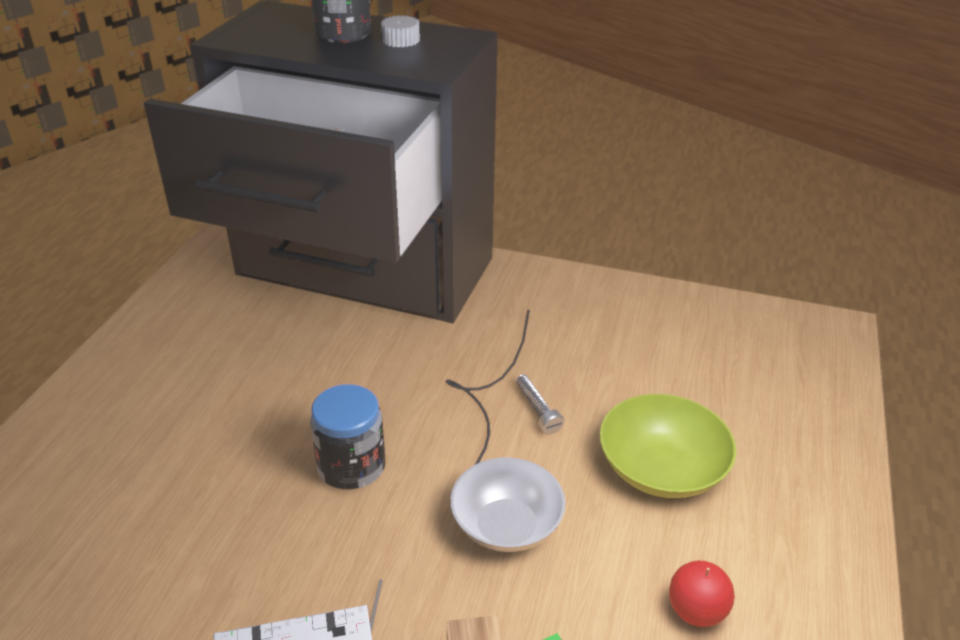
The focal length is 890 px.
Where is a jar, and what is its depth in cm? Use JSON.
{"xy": [348, 436], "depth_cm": 94.9}
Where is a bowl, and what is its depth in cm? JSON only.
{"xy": [507, 504], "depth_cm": 98.4}
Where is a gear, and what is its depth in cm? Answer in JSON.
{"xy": [400, 31], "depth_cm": 109.8}
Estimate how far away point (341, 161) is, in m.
0.972
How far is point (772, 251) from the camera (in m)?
2.603
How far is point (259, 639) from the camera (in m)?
0.780
